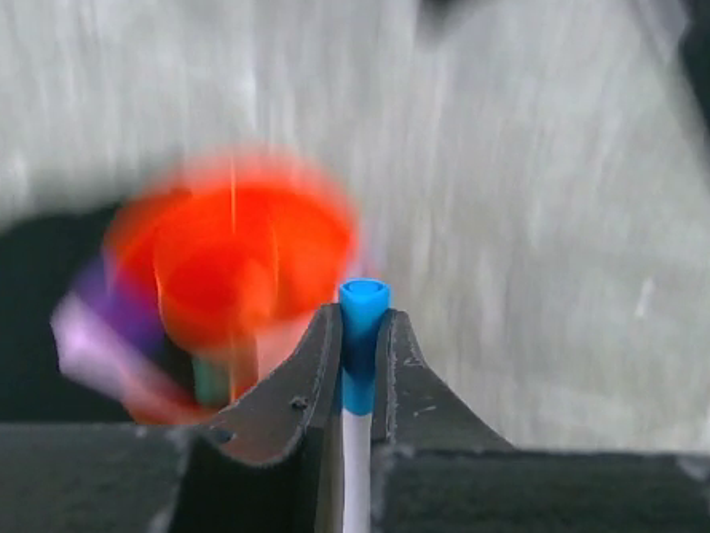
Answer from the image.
3D distance between the point at (x=567, y=241) and the point at (x=522, y=209)	1.5 inches
the point at (x=59, y=94) depth estimate	20.6 inches
deeper object, the point at (x=597, y=115) vs the point at (x=442, y=0)	The point at (x=597, y=115)
camera range to the point at (x=675, y=318)	15.4 inches
the point at (x=442, y=0)–the point at (x=441, y=358) distance	8.7 inches
